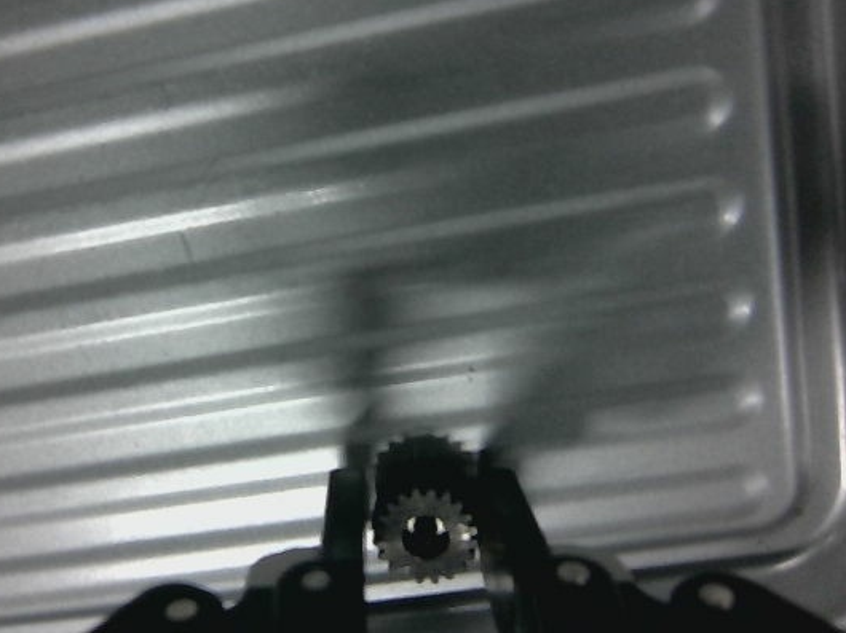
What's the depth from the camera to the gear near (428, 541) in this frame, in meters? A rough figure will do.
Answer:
approx. 0.15 m
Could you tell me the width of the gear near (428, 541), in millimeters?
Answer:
approx. 16 mm
